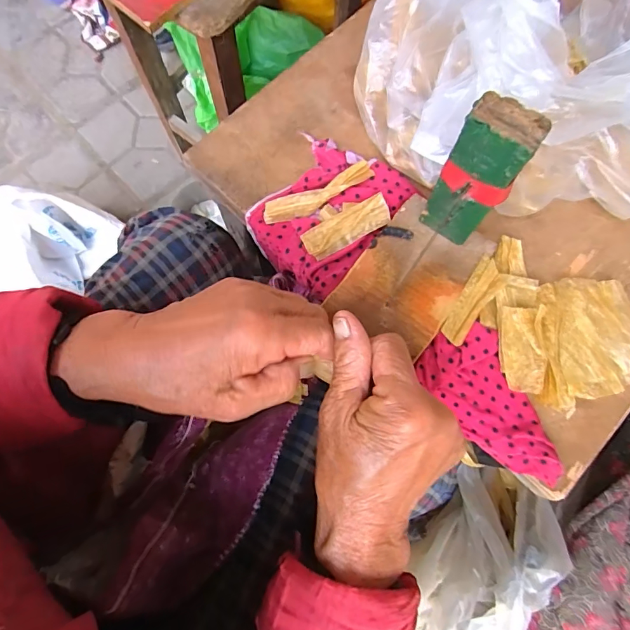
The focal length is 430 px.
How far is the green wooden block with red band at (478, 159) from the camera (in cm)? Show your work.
Opposite edges: (521, 104), (437, 233)
Real size ≈ 9.7 cm
Size in pixels = √((521 − 437)² + (233 − 104)²) = 154 px
Distance from the camera = focal length × real size ÷ size in pixels = 430 × 9.7 ÷ 154 = 27.1 cm
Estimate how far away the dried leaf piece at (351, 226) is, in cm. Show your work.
Opposite edges: (305, 248), (386, 202)
Real size ≈ 7.2 cm
Size in pixels = √((386 − 305)² + (248 − 202)²) = 93 px
Distance from the camera = focal length × real size ÷ size in pixels = 430 × 7.2 ÷ 93 = 33.3 cm
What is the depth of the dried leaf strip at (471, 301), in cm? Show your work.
Opposite edges: (496, 265), (448, 340)
Real size ≈ 6.6 cm
Size in pixels = √((496 − 448)² + (340 − 265)²) = 89 px
Distance from the camera = focal length × real size ÷ size in pixels = 430 × 6.6 ÷ 89 = 31.9 cm
